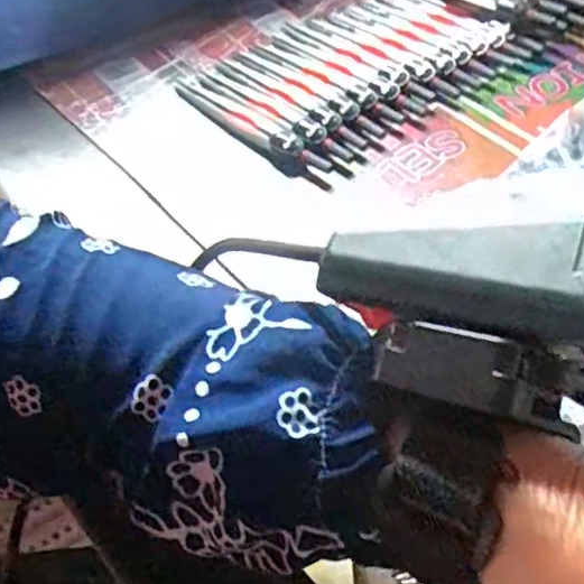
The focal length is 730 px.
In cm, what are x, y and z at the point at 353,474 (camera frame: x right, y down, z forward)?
(1.4, 4.1, 16.3)

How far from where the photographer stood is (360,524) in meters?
0.164

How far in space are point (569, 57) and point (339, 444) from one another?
404 millimetres

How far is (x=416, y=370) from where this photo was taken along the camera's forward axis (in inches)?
6.23

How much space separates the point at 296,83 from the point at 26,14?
0.564 feet

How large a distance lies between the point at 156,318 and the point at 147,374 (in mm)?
16

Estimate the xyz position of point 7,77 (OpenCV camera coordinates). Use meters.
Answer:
(-0.182, -0.137, 0.478)

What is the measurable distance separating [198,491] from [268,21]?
40.9 centimetres

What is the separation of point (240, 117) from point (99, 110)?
0.093 meters

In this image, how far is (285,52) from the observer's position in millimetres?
483

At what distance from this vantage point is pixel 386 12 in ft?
1.637

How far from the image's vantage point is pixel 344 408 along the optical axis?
0.554ft

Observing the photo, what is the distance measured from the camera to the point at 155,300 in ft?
0.659

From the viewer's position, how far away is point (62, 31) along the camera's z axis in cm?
48.2

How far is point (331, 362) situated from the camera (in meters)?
0.178

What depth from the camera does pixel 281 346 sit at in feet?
0.588

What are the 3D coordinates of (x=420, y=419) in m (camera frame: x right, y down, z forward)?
(0.028, 0.028, 0.157)
